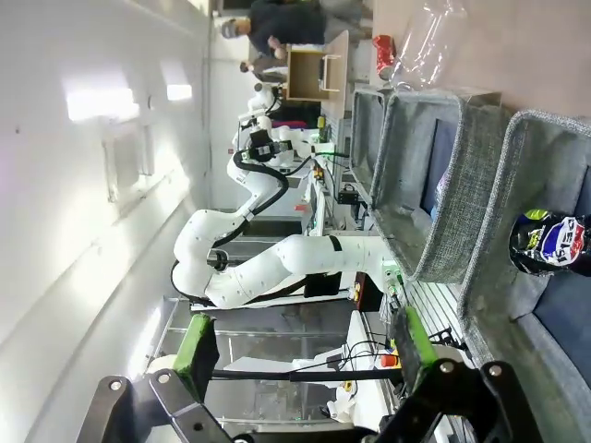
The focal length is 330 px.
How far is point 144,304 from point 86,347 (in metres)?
1.09

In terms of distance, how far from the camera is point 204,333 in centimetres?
11.9

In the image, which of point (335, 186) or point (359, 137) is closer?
point (359, 137)

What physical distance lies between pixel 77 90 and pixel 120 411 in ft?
8.68

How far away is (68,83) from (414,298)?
8.131 ft

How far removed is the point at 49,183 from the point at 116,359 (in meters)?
1.62

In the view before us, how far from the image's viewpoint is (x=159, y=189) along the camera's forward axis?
3.57 m

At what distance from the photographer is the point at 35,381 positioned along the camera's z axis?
4.711 feet

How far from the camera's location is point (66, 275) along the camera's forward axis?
1918 mm

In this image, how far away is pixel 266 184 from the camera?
0.99m

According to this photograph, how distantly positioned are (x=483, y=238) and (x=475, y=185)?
6.6 centimetres

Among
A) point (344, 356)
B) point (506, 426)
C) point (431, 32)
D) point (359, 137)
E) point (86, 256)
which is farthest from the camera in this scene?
point (86, 256)

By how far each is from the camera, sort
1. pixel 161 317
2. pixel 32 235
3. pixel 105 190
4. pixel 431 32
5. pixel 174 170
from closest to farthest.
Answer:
pixel 431 32, pixel 32 235, pixel 105 190, pixel 161 317, pixel 174 170

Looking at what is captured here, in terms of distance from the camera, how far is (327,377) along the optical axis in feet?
2.21

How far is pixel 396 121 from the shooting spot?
22.14 inches

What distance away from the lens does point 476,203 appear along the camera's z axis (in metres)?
0.32

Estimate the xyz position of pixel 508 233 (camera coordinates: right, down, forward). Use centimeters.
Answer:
(20.5, 0.5, 27.7)

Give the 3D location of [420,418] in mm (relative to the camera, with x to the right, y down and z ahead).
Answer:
(33, 51, 75)

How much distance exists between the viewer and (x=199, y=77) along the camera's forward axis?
4.58 metres

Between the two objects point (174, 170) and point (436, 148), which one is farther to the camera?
point (174, 170)

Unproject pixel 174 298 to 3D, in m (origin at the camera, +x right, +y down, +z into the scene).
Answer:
(-1.503, 0.867, 3.871)

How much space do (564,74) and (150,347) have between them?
3662 millimetres

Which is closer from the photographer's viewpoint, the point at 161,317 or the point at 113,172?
the point at 113,172
